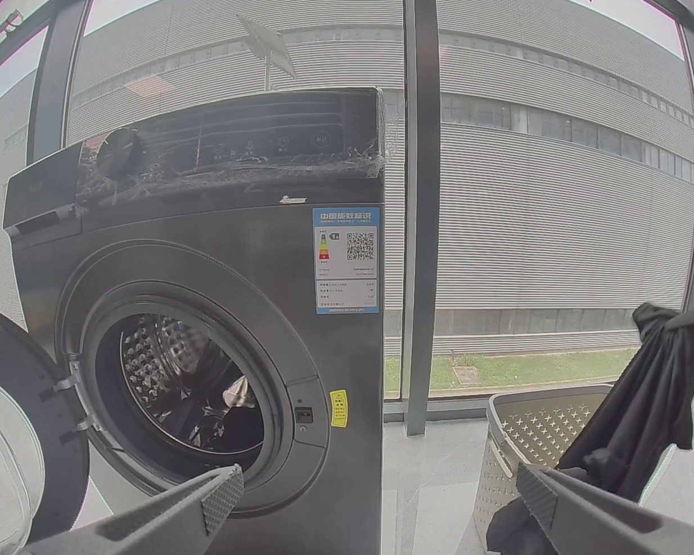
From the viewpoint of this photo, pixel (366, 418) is 33.5 centimeters away.
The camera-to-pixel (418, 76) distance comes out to 73.2 centimeters.
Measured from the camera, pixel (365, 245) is 30.1 centimeters away.
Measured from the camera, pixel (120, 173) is 29.0 centimeters away.
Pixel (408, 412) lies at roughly 90.3 centimeters from the camera.
